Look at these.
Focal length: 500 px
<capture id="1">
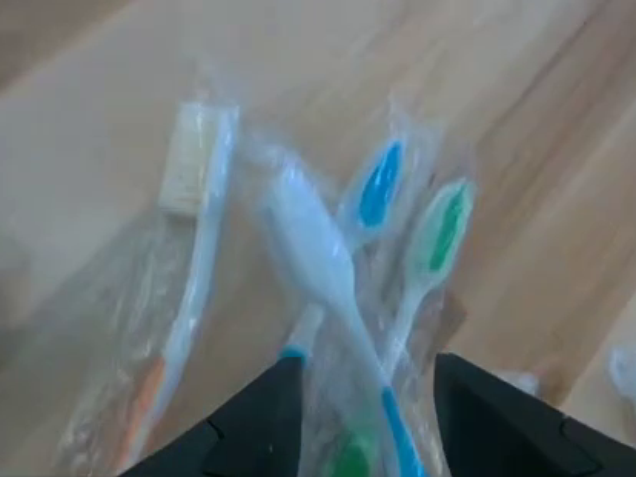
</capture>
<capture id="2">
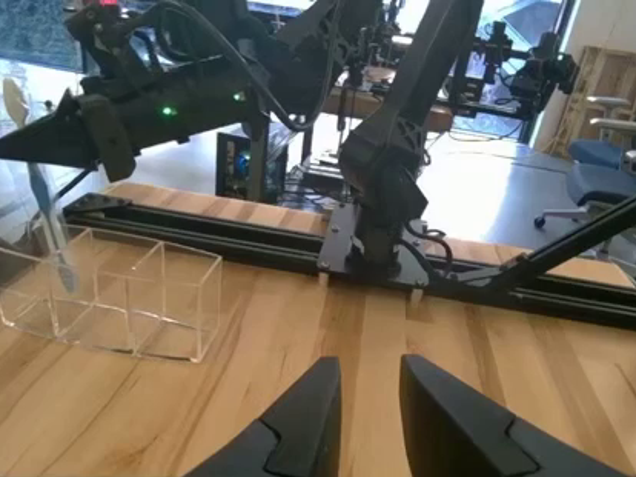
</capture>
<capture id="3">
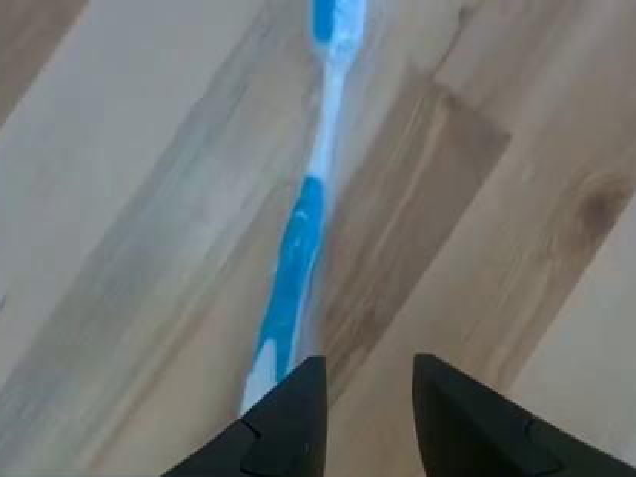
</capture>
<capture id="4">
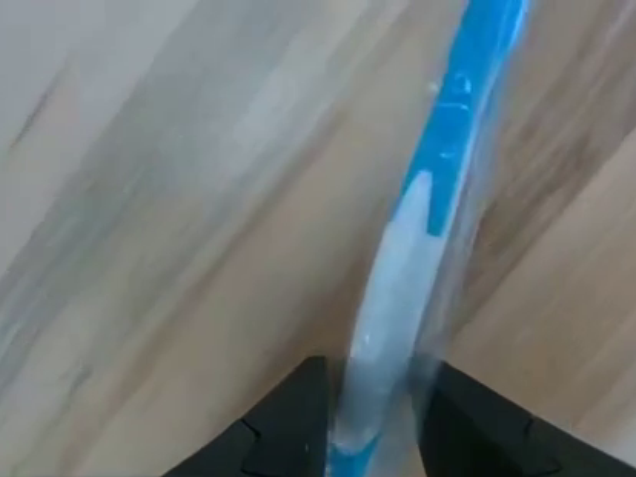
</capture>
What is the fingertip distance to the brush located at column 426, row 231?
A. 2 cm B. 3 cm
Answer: B.
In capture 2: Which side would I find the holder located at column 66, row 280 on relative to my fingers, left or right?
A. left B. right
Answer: A.
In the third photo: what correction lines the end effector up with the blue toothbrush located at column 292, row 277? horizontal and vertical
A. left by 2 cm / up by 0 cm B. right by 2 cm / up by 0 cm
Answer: A.
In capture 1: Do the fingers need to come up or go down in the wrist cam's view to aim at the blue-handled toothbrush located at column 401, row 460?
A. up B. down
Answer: B.
